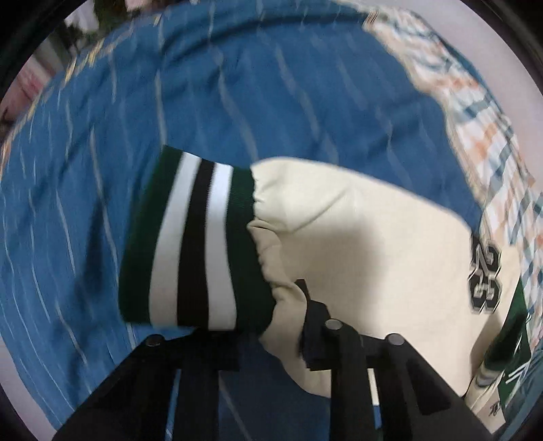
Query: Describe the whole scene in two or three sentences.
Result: A garment with a cream sleeve lies on blue fabric marked with rows of pale dashes. The sleeve ends in a wide cuff with dark green, white and black bands, and dark gripper fingers reach in from the bottom of the view. More of the garment, with dark green and cream parts, shows at the right edge.
Query: Is the cream sleeve located at x=373, y=238 more than 20 centimetres from where the picture was taken? Answer yes or no.
Result: No.
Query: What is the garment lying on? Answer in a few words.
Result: Blue fabric with pale dashes
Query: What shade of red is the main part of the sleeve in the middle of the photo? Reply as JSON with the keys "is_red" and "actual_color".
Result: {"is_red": false, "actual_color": "cream"}
Query: Measure the straight-line distance from the cream sleeve located at x=373, y=238 to the spot at x=282, y=66.
Result: 14.8 centimetres.
Query: How much more depth does the spot at x=282, y=66 have than the spot at x=252, y=393?
Result: 3.7 centimetres.
Query: What's the range from the camera to the blue striped bedspread located at x=272, y=95?
Result: 12.8 centimetres.
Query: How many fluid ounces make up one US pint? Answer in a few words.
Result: 16 fluid ounces
